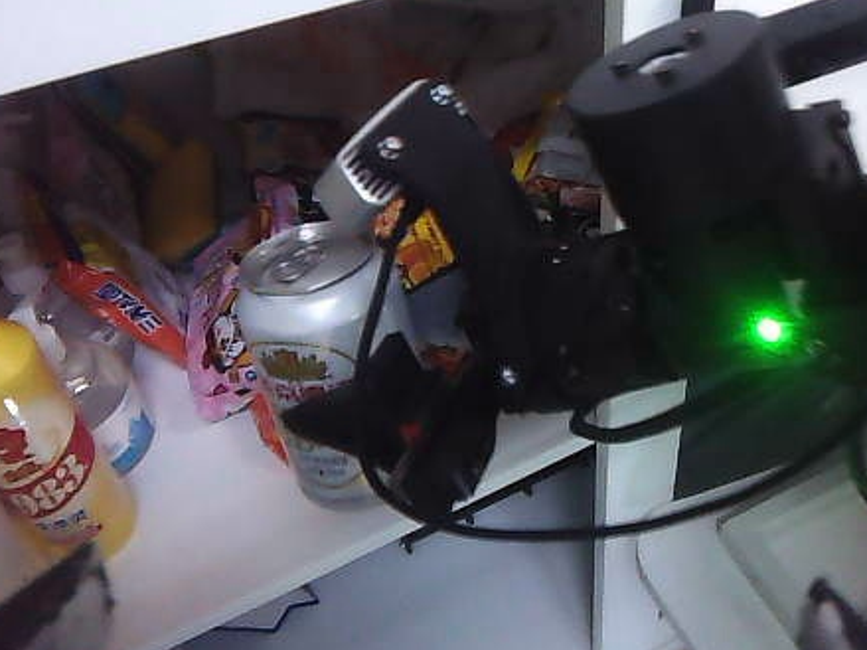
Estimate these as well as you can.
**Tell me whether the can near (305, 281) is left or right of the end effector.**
Left

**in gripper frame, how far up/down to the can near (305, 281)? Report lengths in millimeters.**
Down by 99 millimeters

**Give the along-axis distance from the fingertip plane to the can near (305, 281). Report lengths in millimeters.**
220 millimeters

